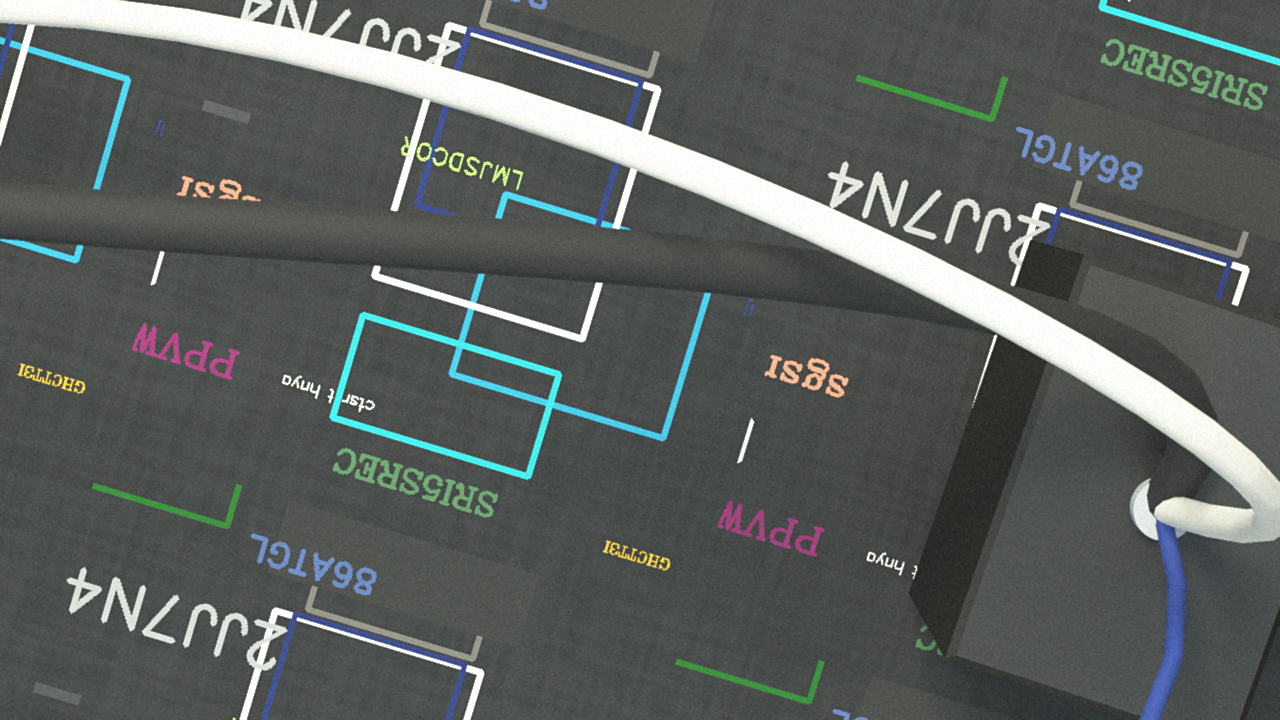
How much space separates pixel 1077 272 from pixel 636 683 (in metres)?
0.19

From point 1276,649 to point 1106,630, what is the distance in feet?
0.41

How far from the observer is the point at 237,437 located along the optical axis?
0.78m

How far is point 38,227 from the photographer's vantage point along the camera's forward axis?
543mm

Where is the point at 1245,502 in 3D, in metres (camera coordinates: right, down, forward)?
(0.150, 0.035, 0.679)

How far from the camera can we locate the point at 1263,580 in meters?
0.68

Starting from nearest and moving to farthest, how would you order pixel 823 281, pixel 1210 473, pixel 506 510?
pixel 823 281 < pixel 1210 473 < pixel 506 510

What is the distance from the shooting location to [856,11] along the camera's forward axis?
0.77 meters

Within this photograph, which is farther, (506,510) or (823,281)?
(506,510)

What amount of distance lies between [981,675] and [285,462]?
0.684 ft

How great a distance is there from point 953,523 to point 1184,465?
3.90 inches

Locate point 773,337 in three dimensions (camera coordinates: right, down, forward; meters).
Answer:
(0.038, -0.006, 0.778)

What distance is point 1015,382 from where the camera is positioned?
716 mm

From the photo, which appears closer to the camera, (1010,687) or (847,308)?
(847,308)

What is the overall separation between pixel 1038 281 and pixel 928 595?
90 mm

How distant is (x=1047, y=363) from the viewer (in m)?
0.68

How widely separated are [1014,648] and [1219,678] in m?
0.05

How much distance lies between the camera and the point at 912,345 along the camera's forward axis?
778 mm

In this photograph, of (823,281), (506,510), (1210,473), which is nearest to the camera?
(823,281)

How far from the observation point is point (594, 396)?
2.558ft

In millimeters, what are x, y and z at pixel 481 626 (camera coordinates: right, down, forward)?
(-45, 76, 785)

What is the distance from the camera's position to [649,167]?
55.1cm
